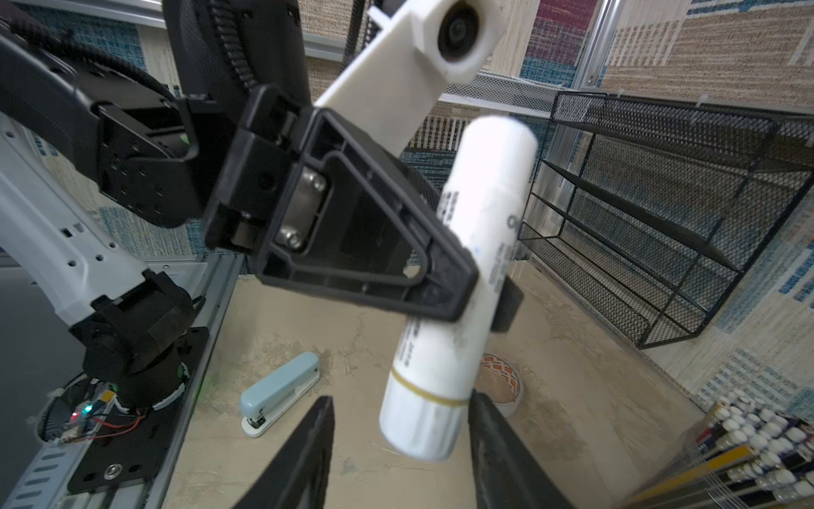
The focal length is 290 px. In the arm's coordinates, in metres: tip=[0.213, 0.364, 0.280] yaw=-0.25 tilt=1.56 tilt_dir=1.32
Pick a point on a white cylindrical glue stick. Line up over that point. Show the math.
White cylindrical glue stick: pixel (436, 363)
Spot straight below the gripper: (399, 414)
Error right in the image: about 0.006 m
Error up in the image: about -0.005 m (measured parallel to the ground, though from here the point appears above the landing spot)
Image right, in the arm's axes = (cos(yaw), sin(yaw)) = (cos(-0.25), sin(-0.25)) = (0.969, -0.247)
Image up, in the arm's axes = (-sin(yaw), cos(yaw)) = (0.247, 0.969)
Move = error right * image right + error up * image up = 0.006 * (0.969, -0.247) + (-0.005) * (0.247, 0.969) = (0.005, -0.006) m
Goal = tip + move = (0.213, 0.364) + (0.005, -0.006) = (0.218, 0.358) m
Distance to move = sqrt(0.005^2 + (-0.006)^2) = 0.008 m
Lined up before moving (within 0.02 m)? 0.008 < 0.02, so yes
